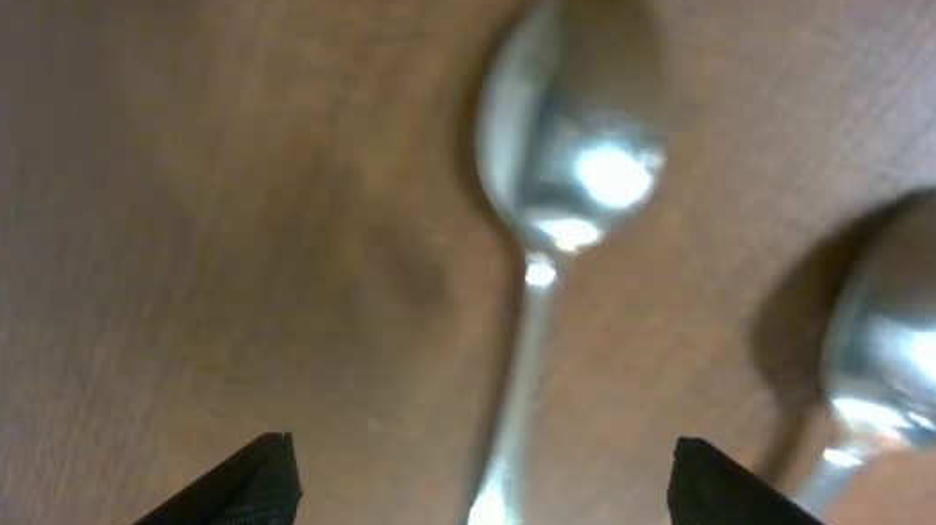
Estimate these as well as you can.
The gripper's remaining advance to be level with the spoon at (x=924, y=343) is 4.6 cm.
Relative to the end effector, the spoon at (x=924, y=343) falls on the right.
